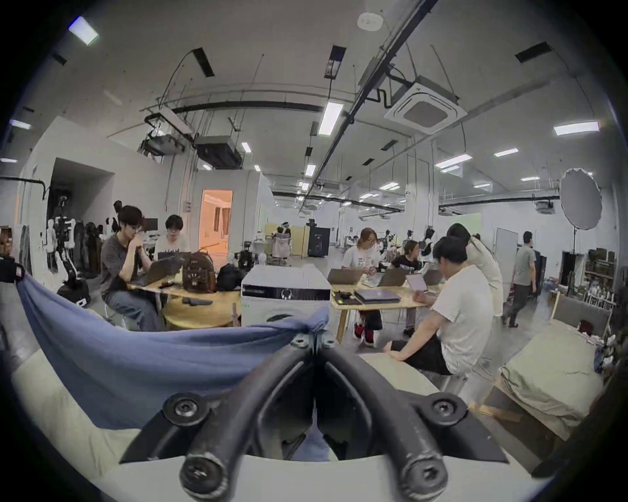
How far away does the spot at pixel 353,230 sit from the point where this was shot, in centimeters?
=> 802.9cm.
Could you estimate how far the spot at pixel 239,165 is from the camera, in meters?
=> 5.391m.
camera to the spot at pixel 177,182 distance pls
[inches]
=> 176.5in.
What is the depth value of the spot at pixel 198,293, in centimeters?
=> 106.6cm.
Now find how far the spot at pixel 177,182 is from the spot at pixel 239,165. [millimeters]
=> 2117mm.
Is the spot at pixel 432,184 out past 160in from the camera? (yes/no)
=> Yes.
